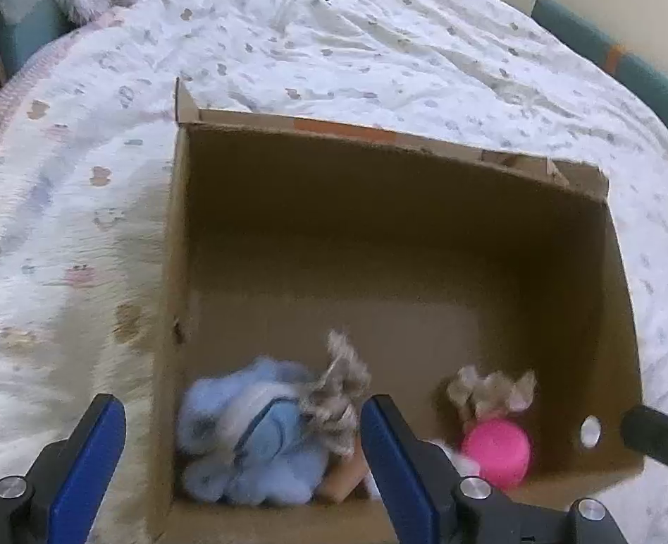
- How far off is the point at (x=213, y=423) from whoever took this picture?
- ~7.8 inches.
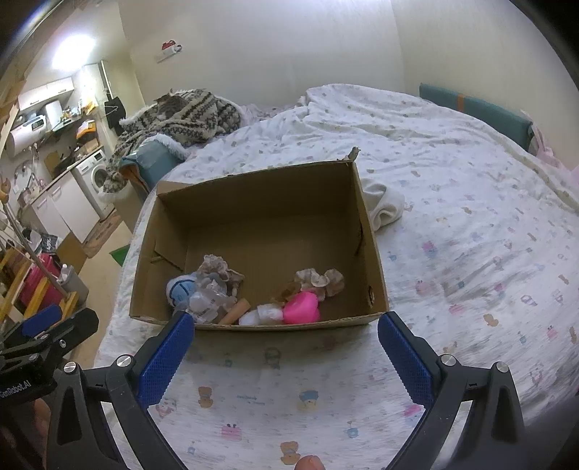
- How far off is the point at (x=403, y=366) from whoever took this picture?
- ~2.9 inches.
